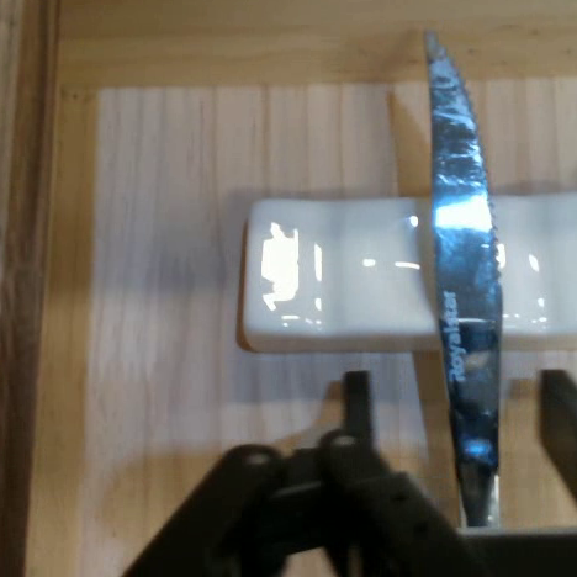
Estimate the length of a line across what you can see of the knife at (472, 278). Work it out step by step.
Actual span ≈ 1.6 cm
Endpoints: (436, 281), (498, 276)
Span in pixels = √((498 - 436)² + (281 - 276)²) = 62 px
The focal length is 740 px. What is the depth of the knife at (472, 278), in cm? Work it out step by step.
Depth = focal length · actual span / span in pixels = 740 · 1.6 / 62 = 19.1 cm
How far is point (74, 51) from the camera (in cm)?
21.9
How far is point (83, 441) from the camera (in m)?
0.222
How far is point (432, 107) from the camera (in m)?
0.207
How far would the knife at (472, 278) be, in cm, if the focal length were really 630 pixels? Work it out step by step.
Depth = focal length · actual span / span in pixels = 630 · 1.6 / 62 = 16.3 cm
